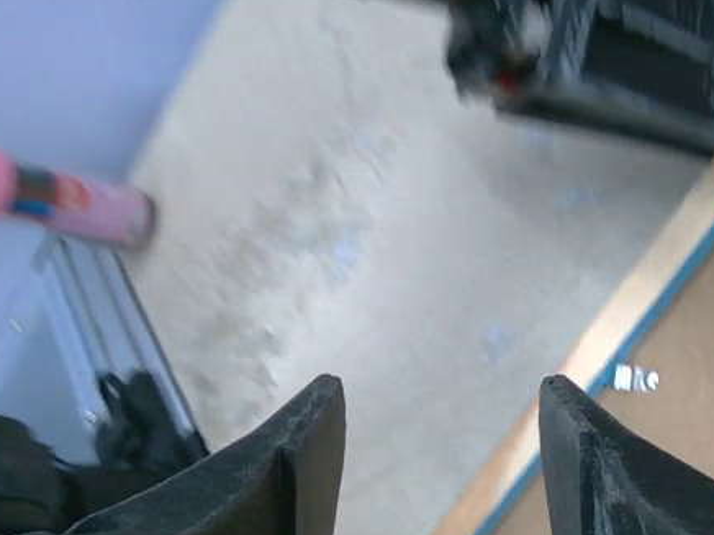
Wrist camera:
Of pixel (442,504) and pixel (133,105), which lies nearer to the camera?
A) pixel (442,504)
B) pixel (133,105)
A) pixel (442,504)
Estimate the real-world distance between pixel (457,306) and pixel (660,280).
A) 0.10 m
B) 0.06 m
A) 0.10 m
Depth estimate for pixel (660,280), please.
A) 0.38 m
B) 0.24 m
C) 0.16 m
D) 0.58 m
B) 0.24 m
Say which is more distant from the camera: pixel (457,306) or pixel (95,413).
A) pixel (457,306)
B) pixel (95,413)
B) pixel (95,413)
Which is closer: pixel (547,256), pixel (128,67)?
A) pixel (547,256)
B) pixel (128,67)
A) pixel (547,256)
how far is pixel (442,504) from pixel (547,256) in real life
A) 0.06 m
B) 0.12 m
B) 0.12 m
